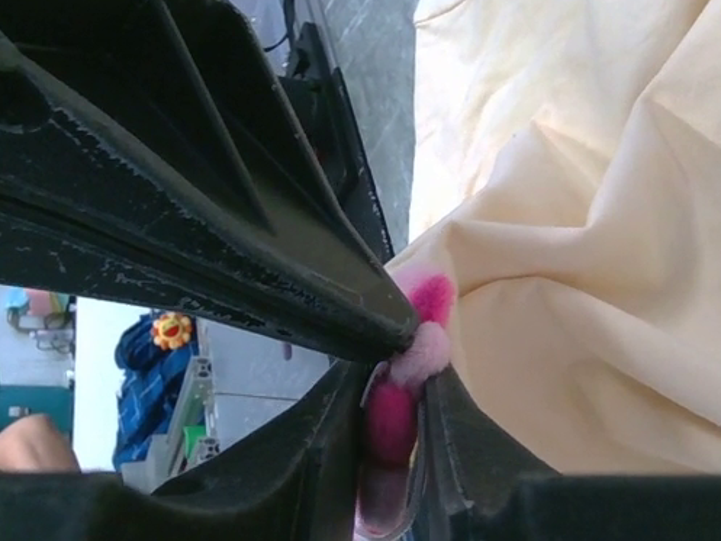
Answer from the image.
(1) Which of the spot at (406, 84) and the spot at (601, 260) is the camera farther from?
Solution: Farther: the spot at (406, 84)
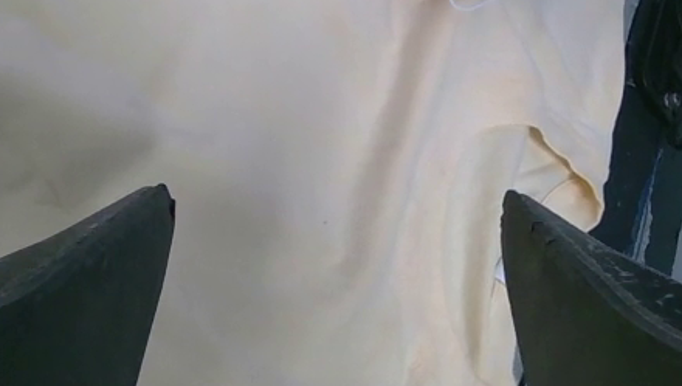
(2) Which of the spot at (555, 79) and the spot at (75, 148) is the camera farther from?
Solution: Farther: the spot at (555, 79)
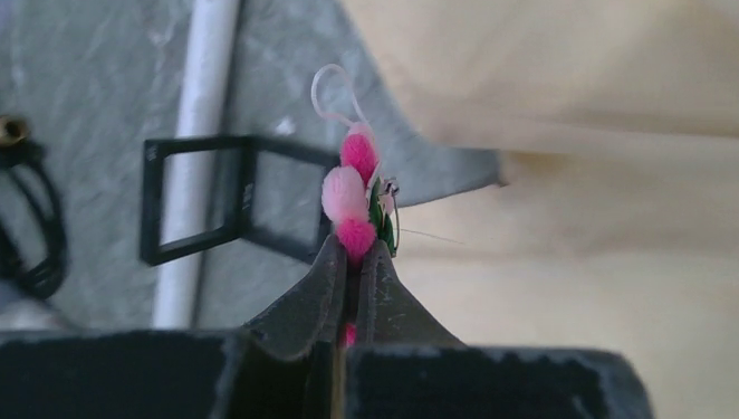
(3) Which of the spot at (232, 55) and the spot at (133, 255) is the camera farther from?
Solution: Farther: the spot at (133, 255)
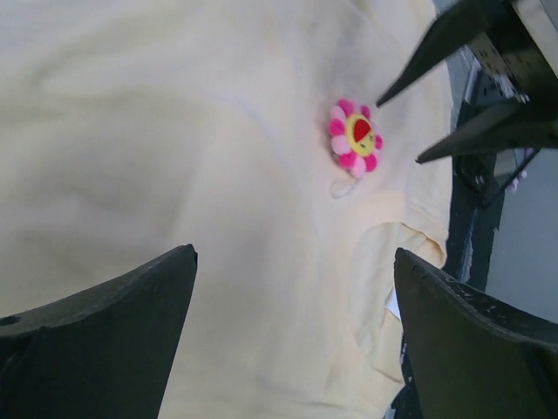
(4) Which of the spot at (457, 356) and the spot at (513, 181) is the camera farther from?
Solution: Farther: the spot at (513, 181)
